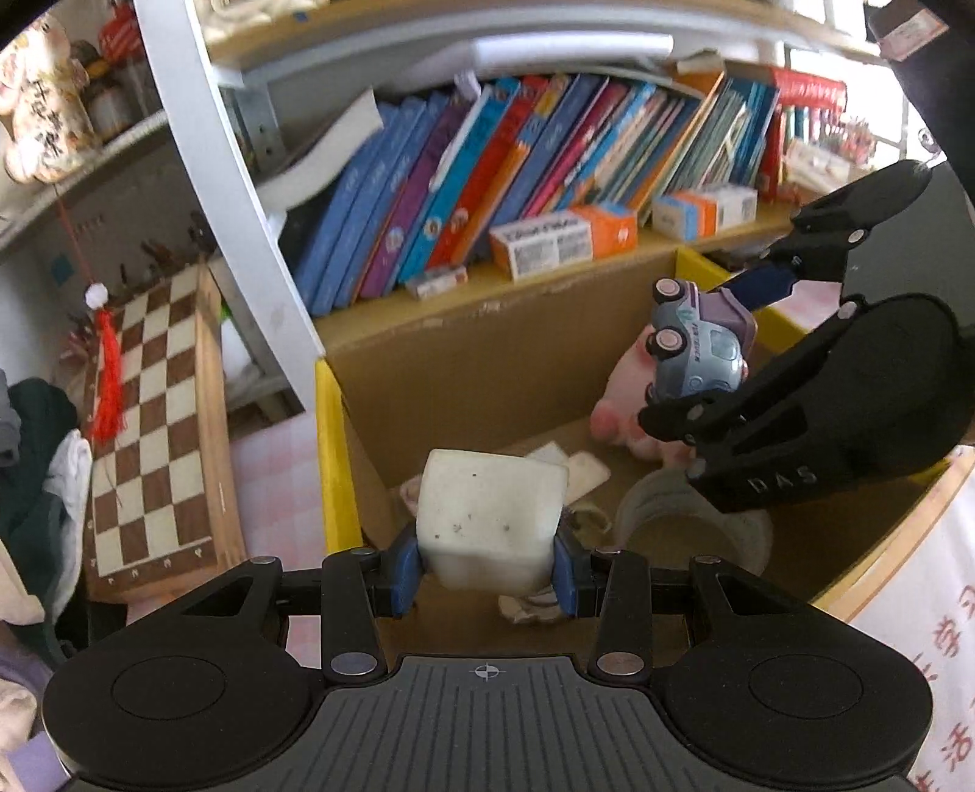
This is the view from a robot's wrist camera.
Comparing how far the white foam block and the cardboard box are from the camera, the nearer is the white foam block.
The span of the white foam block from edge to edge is 1.7 inches.
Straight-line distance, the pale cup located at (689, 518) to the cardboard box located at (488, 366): 6.0 inches.
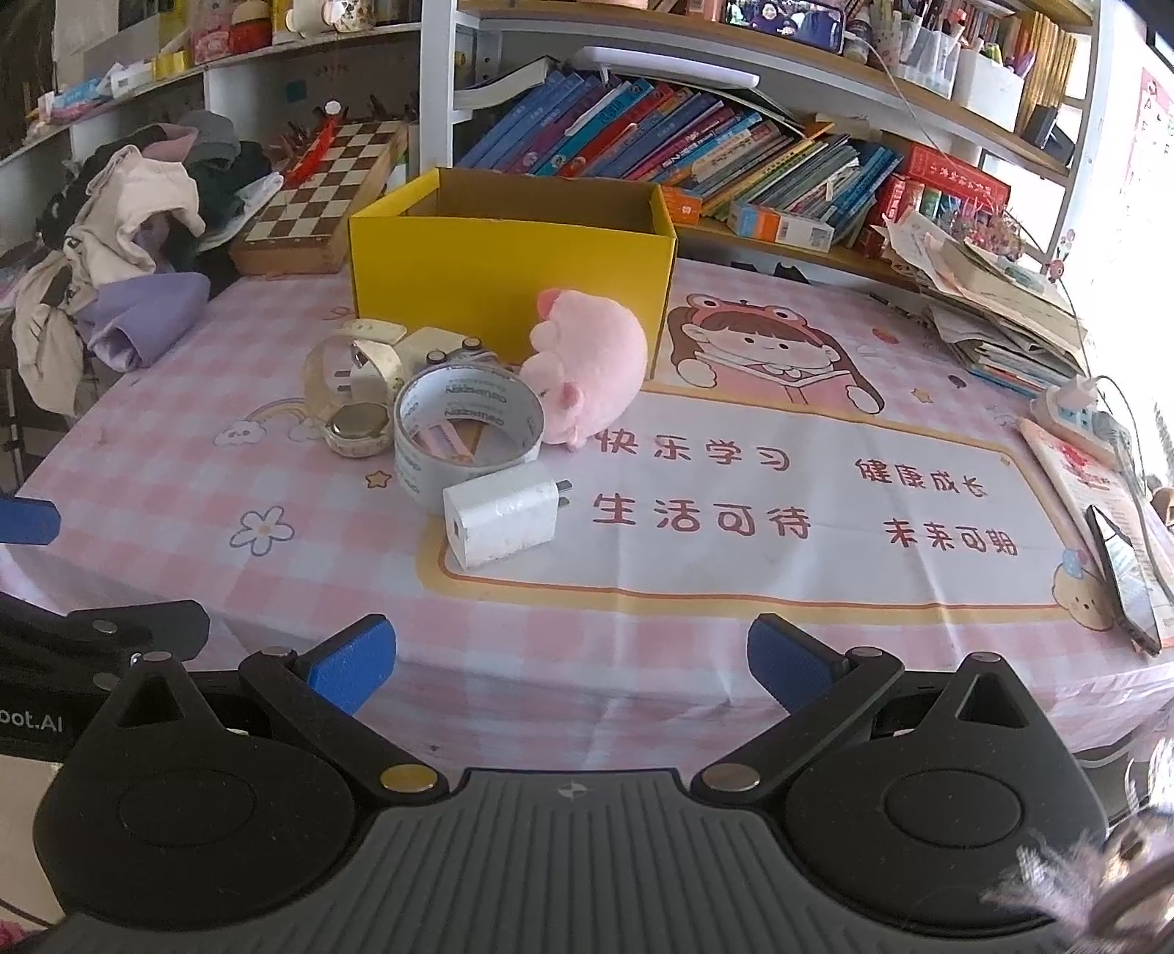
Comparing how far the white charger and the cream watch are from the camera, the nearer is the white charger.
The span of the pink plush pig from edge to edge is 2.9 inches.
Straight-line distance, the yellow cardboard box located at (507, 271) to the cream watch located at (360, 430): 5.9 inches.
